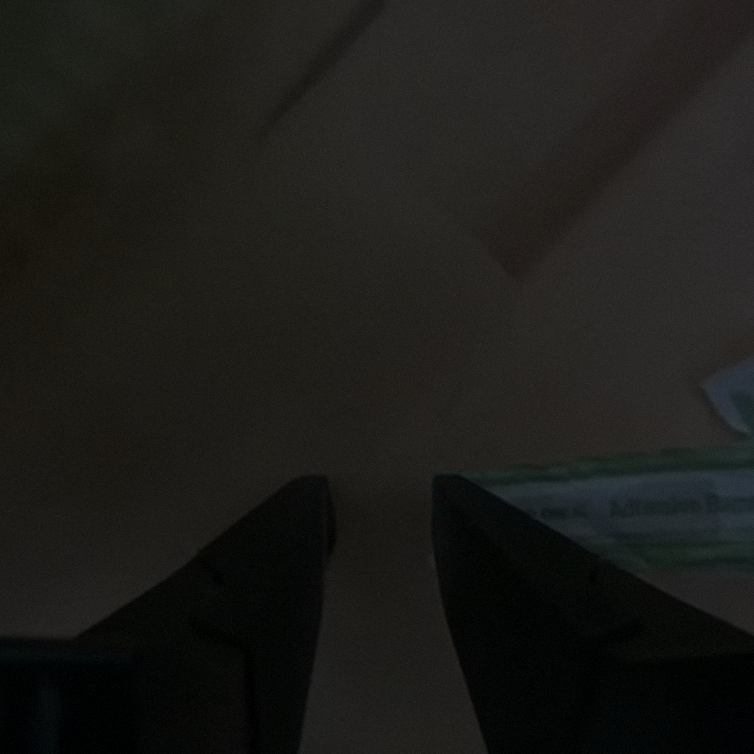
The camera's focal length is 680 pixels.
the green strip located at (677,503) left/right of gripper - Right
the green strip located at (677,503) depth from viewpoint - 4.2 inches
